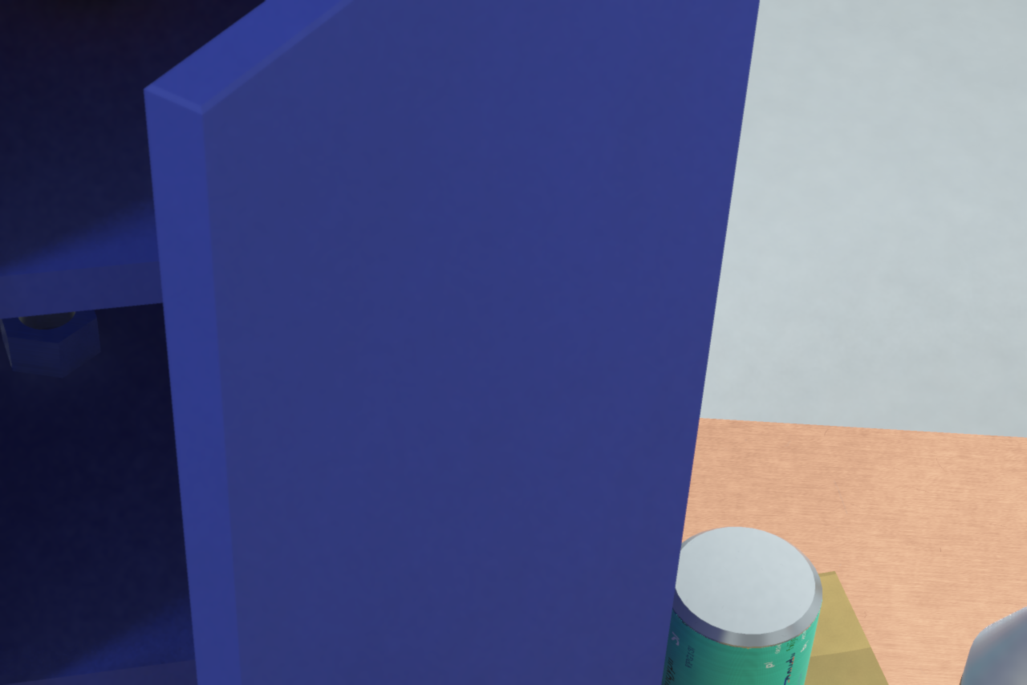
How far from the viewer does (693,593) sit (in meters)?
0.962

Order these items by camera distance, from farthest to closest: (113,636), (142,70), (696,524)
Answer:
(696,524) > (113,636) > (142,70)

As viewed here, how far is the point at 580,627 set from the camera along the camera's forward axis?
717 mm

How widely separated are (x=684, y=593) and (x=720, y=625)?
0.024 metres

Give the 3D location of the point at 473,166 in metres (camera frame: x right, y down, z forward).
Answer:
(-0.009, -0.042, 0.499)

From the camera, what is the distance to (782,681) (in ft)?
3.182

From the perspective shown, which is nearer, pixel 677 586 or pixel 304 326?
pixel 304 326

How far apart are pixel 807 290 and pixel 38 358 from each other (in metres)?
1.579

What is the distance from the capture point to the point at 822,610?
1103mm

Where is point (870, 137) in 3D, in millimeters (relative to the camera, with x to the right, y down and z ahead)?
(445, -255, 2602)

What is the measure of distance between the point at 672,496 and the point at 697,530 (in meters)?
0.398

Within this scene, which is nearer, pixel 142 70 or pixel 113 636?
pixel 142 70

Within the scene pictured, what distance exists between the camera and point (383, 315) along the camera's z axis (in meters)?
0.488

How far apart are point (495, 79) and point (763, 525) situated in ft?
2.268

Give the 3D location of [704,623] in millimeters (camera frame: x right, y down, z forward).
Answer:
(87, 128, 949)

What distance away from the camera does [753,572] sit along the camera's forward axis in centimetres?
97.3

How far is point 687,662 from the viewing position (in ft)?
3.174

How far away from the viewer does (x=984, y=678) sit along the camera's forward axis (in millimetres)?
908

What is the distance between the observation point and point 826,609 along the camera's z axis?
1103mm

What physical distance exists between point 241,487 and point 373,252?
0.198 feet

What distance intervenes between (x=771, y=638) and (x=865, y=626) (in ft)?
0.543

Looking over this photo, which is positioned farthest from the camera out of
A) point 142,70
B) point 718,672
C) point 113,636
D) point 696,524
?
point 696,524
